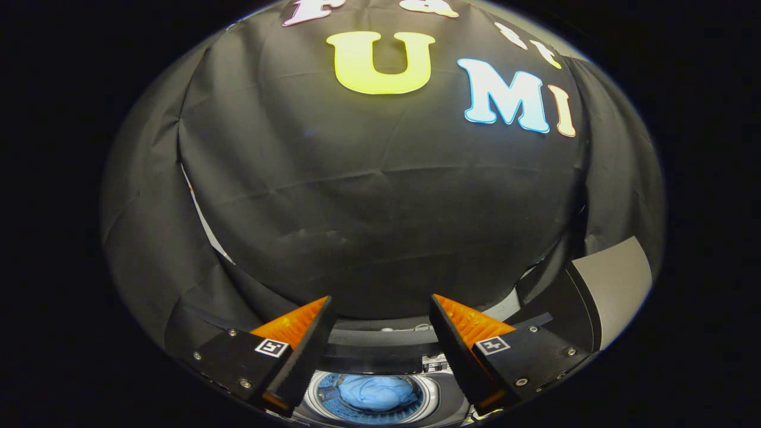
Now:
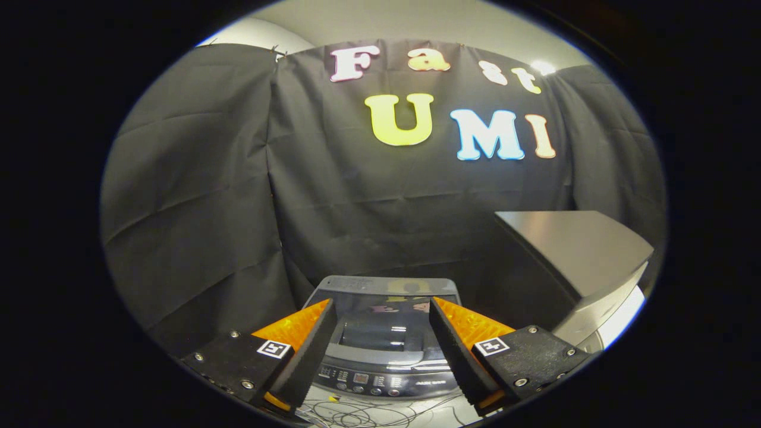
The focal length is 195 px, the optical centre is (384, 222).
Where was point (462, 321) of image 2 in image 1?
on the gripper
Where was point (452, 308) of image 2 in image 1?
on the gripper
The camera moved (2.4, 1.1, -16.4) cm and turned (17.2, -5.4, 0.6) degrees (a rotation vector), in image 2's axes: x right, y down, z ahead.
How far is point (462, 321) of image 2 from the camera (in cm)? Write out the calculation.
Match in image 1: it moves with the camera, so can't triangulate
Depth by eye ~ 10.5 cm
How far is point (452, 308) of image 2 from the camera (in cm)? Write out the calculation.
Match in image 1: it moves with the camera, so can't triangulate
Depth by eye ~ 12.6 cm
